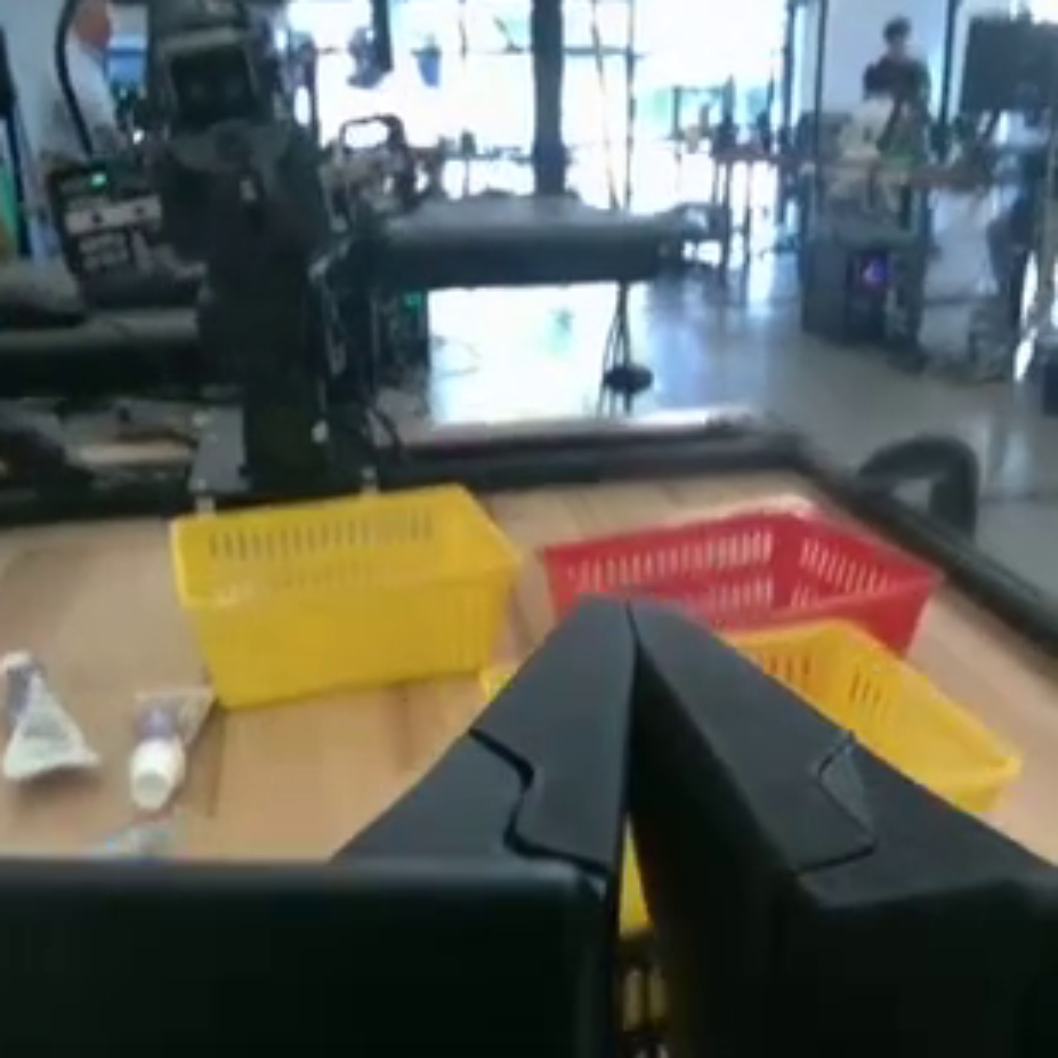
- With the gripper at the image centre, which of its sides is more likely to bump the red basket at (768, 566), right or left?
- right
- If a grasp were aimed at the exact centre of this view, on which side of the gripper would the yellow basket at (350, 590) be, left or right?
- left
